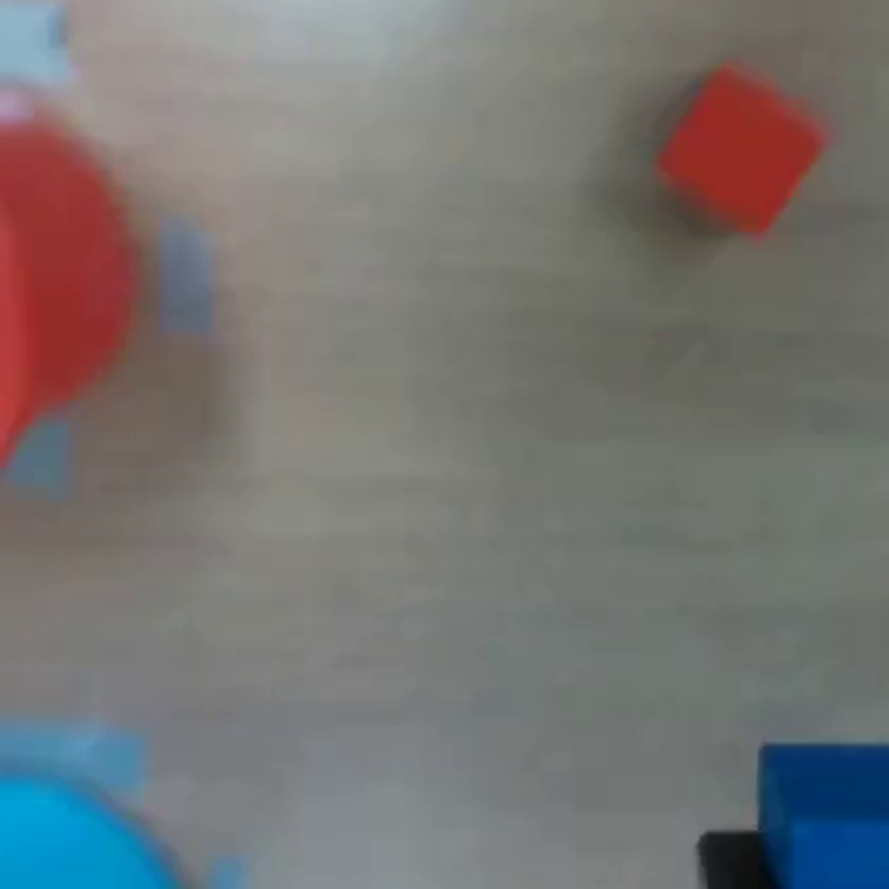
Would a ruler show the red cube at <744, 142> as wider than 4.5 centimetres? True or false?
False
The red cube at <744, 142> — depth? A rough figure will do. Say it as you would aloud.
Twenty-five centimetres
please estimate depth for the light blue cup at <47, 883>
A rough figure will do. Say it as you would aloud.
Thirty centimetres
